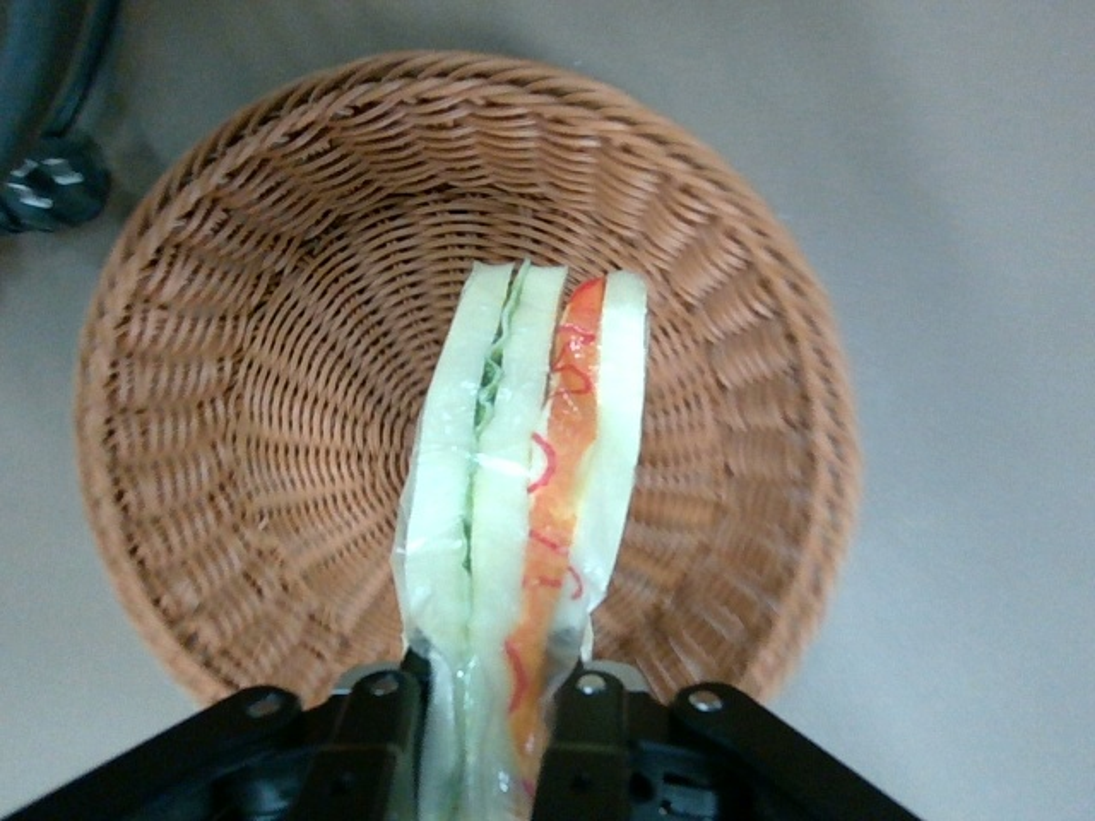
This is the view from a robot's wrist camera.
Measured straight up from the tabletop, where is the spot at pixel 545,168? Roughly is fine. Its height is 3 centimeters.
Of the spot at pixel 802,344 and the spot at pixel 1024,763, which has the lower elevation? It's the spot at pixel 1024,763.
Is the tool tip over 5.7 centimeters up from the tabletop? yes
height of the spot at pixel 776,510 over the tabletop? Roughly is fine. It's 4 centimeters up.
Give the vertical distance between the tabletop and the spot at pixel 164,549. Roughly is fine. It's 4 centimeters up.
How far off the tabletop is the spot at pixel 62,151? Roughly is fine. Its height is 3 centimeters.
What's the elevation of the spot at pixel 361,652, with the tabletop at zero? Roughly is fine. Its height is 2 centimeters.
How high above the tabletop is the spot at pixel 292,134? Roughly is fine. Its height is 5 centimeters.
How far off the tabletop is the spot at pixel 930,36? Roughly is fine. Its height is 0 centimeters.
